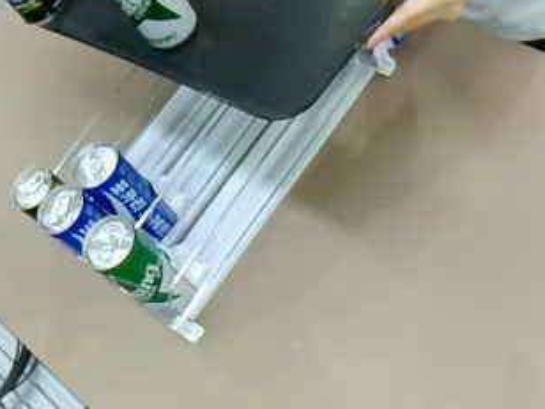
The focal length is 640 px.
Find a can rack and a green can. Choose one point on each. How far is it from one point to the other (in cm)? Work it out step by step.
Can rack: pixel (216, 162), depth ≈ 71.4 cm
Green can: pixel (119, 250), depth ≈ 54.7 cm
Offset across the image ≈ 13.6 cm
Depth offset = 71.4 - 54.7 = 16.7 cm
Straight-line distance = √(offset across the image² + depth offset²) = √(13.6² + 16.7²) = 21.5 cm
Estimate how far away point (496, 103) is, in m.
0.61
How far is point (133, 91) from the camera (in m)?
0.82
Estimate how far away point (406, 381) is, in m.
0.56
